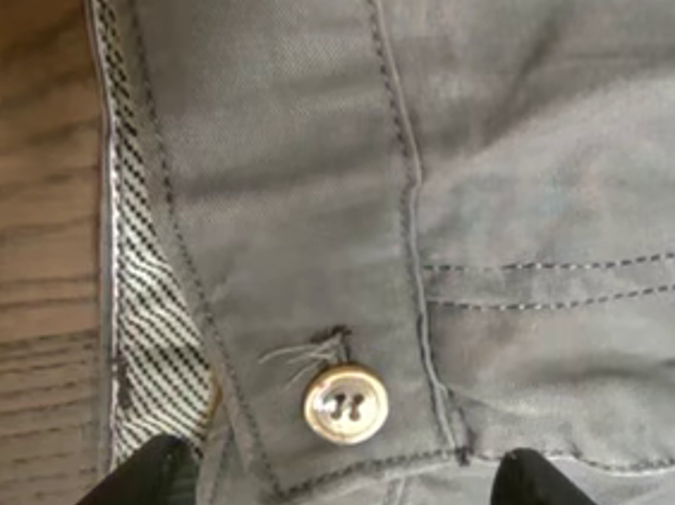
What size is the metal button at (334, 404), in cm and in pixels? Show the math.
Physical span ≈ 1.6 cm
Opposite edges: (305, 404), (386, 404)
Apparent span = 386 - 305 = 81 px
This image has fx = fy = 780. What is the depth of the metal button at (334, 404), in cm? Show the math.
Distance from the camera = focal length * physical span / apparent span = 780 * 1.6 / 81 = 15.4 cm
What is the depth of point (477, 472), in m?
0.16
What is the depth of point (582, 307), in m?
0.15
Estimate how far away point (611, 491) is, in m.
0.17
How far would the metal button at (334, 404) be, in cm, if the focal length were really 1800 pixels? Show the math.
Distance from the camera = focal length * physical span / apparent span = 1800 * 1.6 / 81 = 35.6 cm
